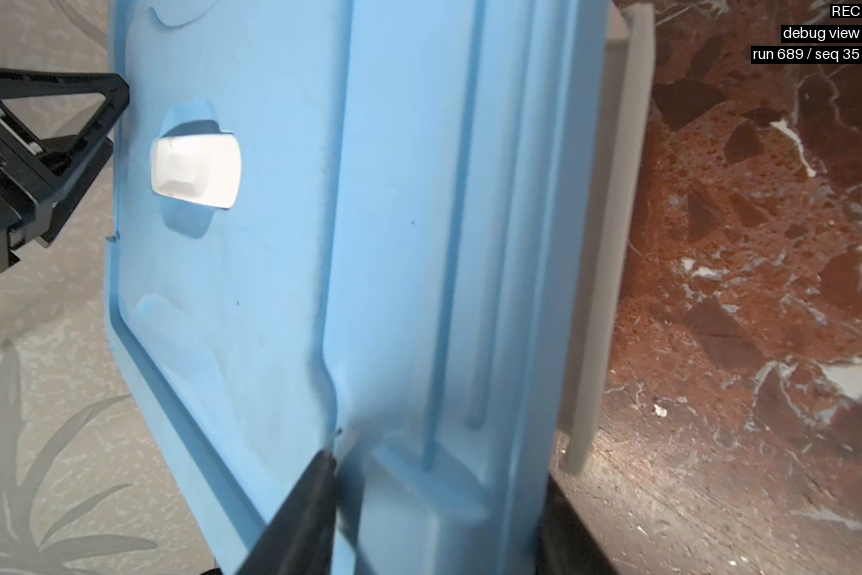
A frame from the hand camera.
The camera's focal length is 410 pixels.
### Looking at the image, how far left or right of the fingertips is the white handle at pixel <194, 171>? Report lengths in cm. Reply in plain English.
Should be 9.3 centimetres left.

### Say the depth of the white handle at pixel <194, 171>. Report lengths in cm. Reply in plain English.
Roughly 17.4 centimetres from the viewpoint.

